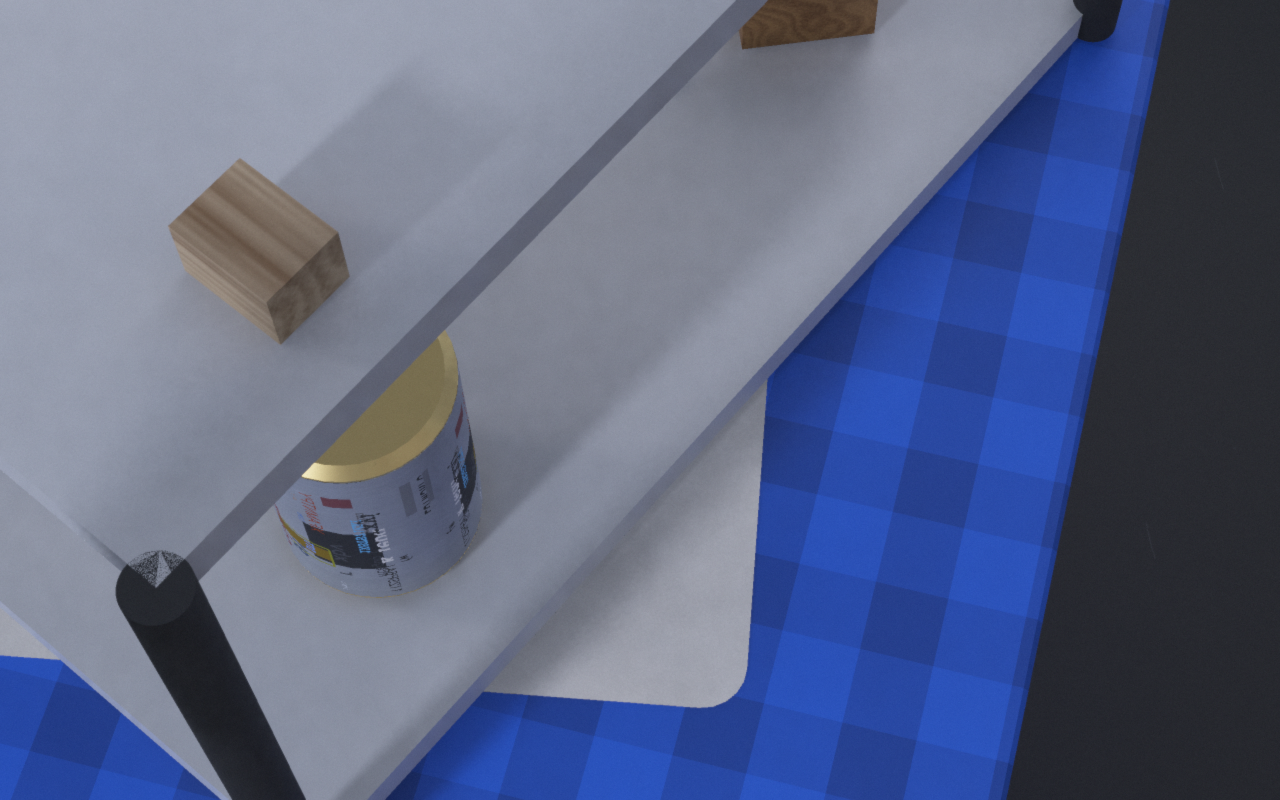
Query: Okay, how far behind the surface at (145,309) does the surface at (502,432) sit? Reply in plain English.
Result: By about 27.0 cm.
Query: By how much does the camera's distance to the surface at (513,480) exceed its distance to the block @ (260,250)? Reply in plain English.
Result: 28.1 cm more distance.
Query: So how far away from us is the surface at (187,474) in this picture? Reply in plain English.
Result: The camera is 61.9 cm from the surface at (187,474).
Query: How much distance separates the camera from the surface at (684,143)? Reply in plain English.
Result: 96.4 cm, roughly.
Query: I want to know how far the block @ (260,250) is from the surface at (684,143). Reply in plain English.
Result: Best guess: 36.8 cm.
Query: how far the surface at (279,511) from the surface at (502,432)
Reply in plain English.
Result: About 10.3 cm.
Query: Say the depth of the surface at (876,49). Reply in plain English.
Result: The camera is 98.2 cm from the surface at (876,49).
